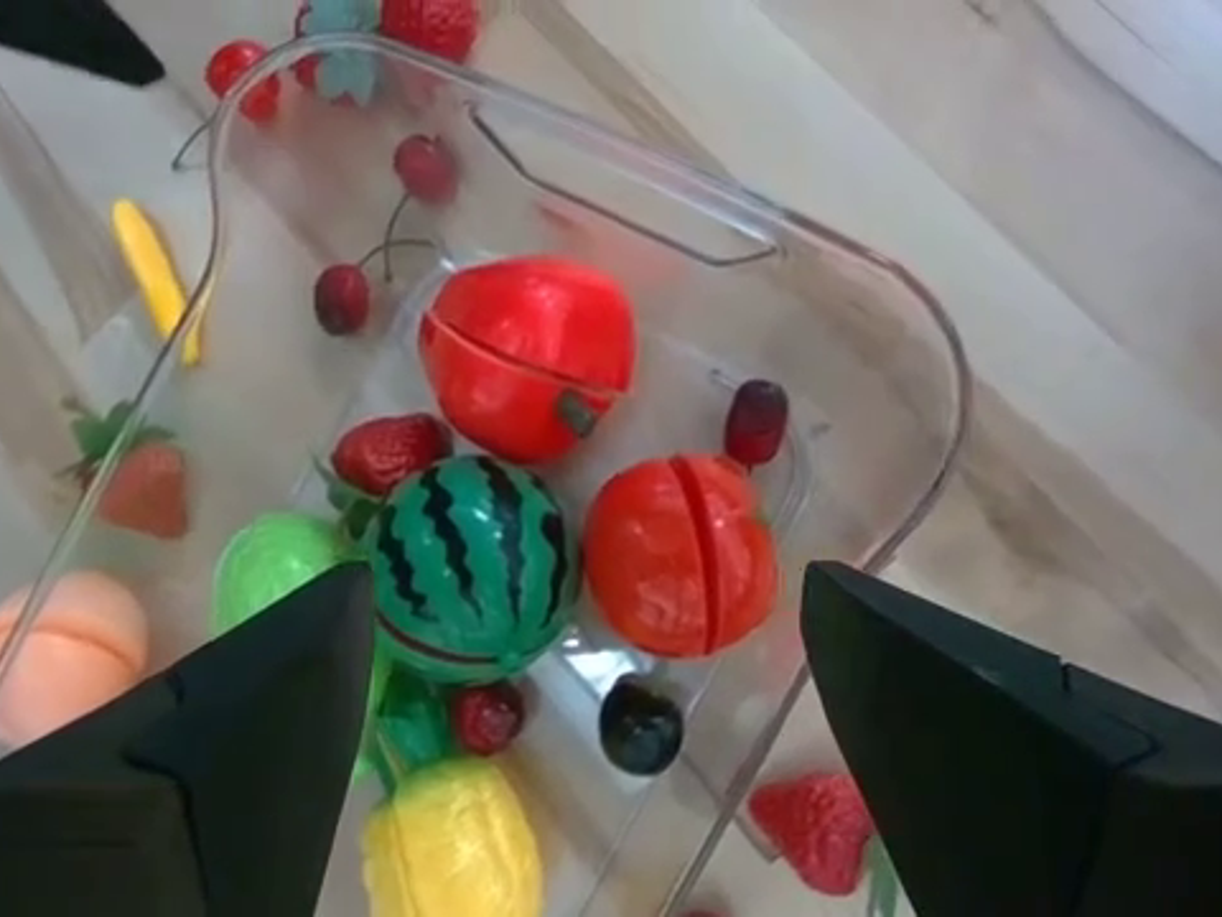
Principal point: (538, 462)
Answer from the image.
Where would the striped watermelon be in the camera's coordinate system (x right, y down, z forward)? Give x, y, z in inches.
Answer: (-0.6, 1.1, 8.2)
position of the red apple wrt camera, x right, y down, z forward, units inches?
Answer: (-0.1, -1.0, 8.6)
